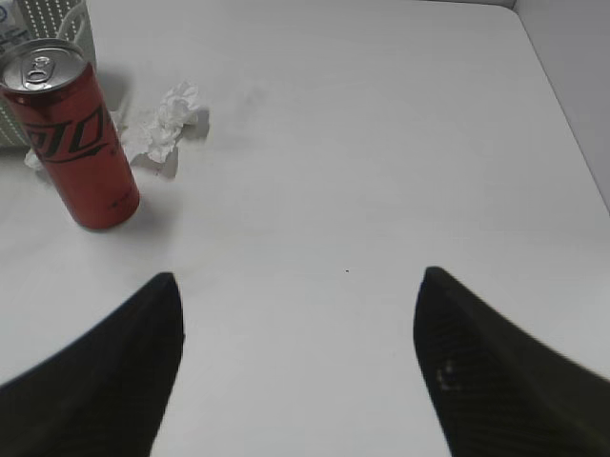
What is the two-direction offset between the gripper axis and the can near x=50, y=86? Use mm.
left 142 mm / up 26 mm

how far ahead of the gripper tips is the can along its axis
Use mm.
182 mm

